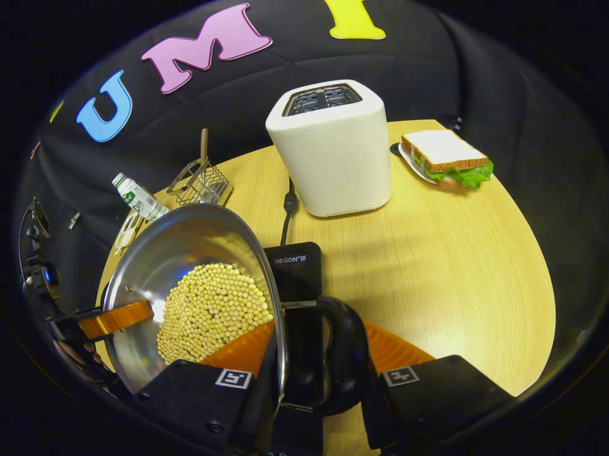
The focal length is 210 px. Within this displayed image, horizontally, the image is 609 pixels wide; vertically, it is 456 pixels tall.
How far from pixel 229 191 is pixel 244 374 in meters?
0.408

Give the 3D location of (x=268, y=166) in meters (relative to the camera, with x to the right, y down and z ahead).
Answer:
(-0.085, -0.161, 0.442)

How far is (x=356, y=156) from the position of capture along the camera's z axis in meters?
0.189

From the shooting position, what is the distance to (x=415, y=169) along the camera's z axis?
265 mm

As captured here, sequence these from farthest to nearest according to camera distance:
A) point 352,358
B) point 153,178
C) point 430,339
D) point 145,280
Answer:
point 153,178, point 145,280, point 430,339, point 352,358

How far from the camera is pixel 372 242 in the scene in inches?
9.36

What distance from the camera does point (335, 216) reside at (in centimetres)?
28.3

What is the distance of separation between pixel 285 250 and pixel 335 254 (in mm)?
65

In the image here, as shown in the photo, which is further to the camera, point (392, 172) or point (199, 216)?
point (392, 172)

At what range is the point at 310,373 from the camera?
0.127 meters

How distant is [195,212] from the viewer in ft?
0.634

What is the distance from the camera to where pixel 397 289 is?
19.1 centimetres

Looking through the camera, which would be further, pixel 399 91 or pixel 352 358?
pixel 399 91

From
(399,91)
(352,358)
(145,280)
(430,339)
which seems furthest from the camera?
(399,91)

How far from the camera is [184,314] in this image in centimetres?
19.1

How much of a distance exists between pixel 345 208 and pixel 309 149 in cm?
10.6

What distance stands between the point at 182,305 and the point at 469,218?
38.7 cm

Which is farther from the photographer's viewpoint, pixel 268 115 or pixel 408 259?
pixel 268 115

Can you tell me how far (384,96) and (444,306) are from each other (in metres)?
0.678

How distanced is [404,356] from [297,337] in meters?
0.107

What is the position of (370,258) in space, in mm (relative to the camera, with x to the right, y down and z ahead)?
(77, 40, 227)

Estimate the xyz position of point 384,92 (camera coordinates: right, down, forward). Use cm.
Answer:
(24.8, -50.1, 47.8)

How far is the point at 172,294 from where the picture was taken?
8.45 inches
